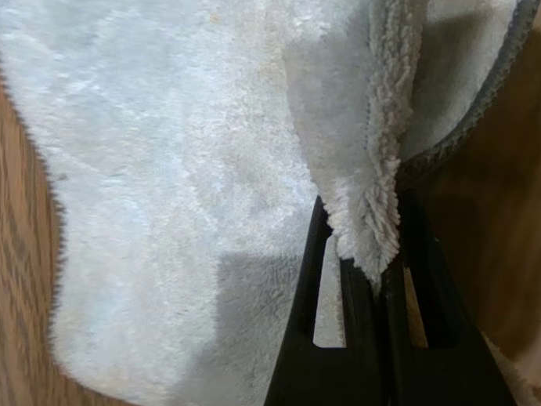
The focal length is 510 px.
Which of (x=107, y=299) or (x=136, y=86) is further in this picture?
(x=107, y=299)

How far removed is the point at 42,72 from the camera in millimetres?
167

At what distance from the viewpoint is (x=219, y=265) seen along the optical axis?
0.16 m

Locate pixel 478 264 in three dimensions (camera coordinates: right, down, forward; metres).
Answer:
(0.068, 0.020, 0.158)

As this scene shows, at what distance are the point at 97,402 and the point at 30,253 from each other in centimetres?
7.5

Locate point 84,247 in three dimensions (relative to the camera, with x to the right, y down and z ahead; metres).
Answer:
(-0.067, 0.016, 0.190)

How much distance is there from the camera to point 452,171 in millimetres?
151

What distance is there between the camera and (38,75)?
16.8 cm

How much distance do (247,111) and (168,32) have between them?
0.03 m

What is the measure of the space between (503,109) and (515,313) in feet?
0.23

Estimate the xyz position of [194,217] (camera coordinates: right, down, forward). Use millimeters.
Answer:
(-24, 4, 163)

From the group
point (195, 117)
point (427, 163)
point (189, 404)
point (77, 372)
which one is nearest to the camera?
point (427, 163)

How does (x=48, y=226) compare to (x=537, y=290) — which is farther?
(x=48, y=226)

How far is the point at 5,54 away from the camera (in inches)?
6.60

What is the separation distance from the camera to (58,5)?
0.514 ft

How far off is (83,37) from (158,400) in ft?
0.41

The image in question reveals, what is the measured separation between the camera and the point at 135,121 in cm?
16.4

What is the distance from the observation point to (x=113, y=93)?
0.16 metres

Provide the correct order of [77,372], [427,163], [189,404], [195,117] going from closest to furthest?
[427,163] → [195,117] → [189,404] → [77,372]

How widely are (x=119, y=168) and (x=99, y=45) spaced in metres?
0.04

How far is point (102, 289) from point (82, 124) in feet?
0.20

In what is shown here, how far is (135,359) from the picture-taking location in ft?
0.61

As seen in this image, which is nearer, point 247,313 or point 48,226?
point 247,313
